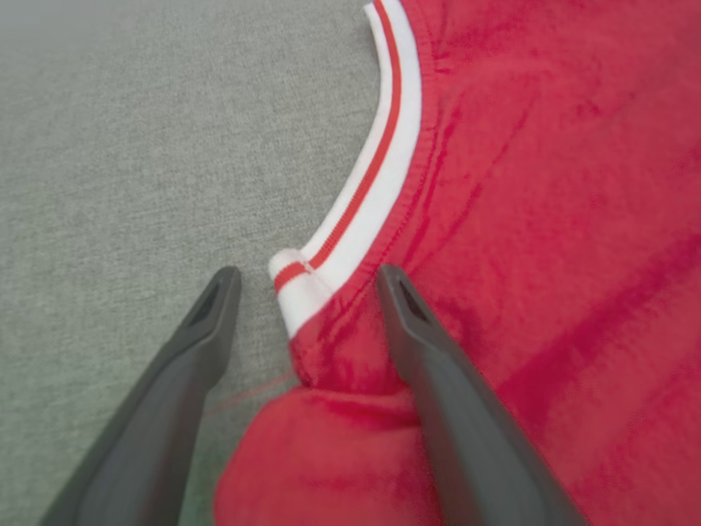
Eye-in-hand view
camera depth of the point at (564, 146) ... 11.7 cm
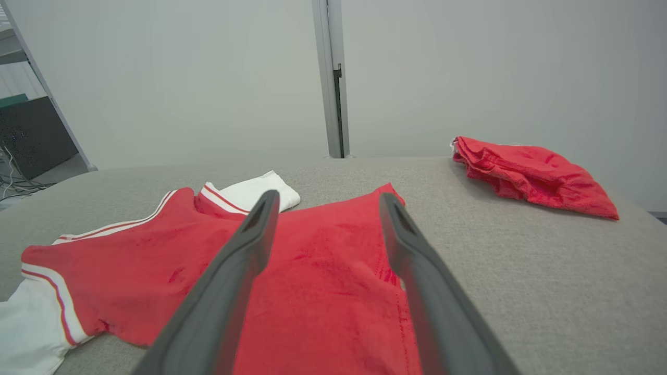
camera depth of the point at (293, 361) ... 15.9 cm
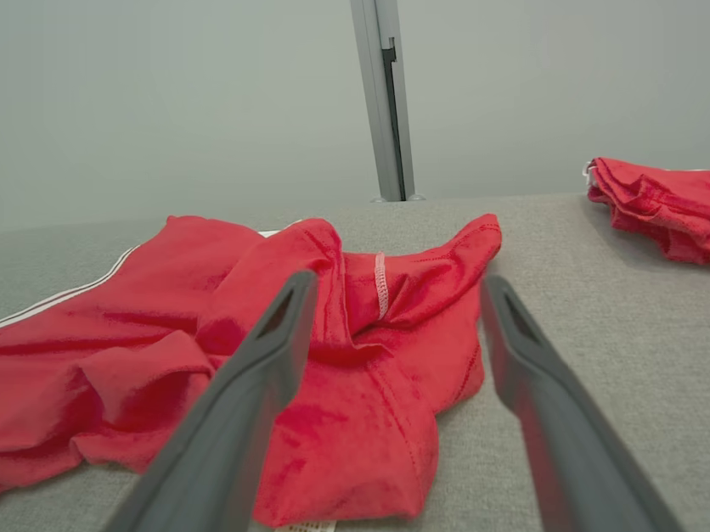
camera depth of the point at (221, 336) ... 22.1 cm
